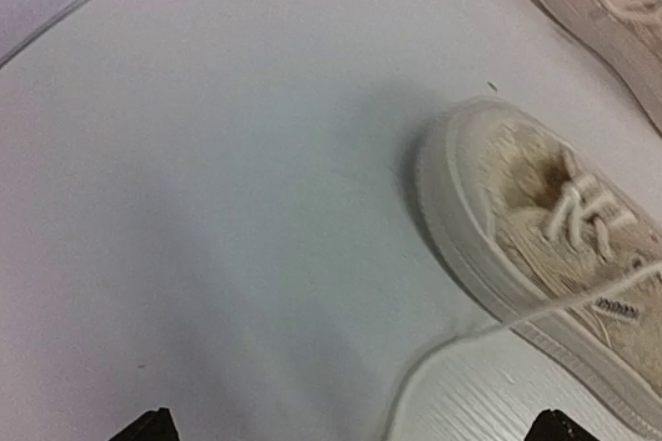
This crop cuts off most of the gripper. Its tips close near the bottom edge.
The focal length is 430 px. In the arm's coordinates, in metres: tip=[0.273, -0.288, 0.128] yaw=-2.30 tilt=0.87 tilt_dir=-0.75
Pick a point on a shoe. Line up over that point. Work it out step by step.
Shoe: pixel (566, 261)
Spot straight below the gripper: (354, 418)
Offset right in the image ≈ 0.099 m
Offset up in the image ≈ 0.067 m
Image right, in the arm's axes = (cos(yaw), sin(yaw)) = (cos(-2.30), sin(-2.30)) = (-0.666, -0.746)
Image up, in the arm's axes = (-sin(yaw), cos(yaw)) = (0.746, -0.666)
Move = offset right * image right + offset up * image up = 0.099 * (-0.666, -0.746) + 0.067 * (0.746, -0.666) = (-0.016, -0.118) m
Target = tip + move = (0.273, -0.288) + (-0.016, -0.118) = (0.257, -0.406) m
Length of the move = sqrt((-0.016)^2 + (-0.118)^2) = 0.119 m
Lined up already (within 0.02 m)? 0.119 >= 0.02, so no
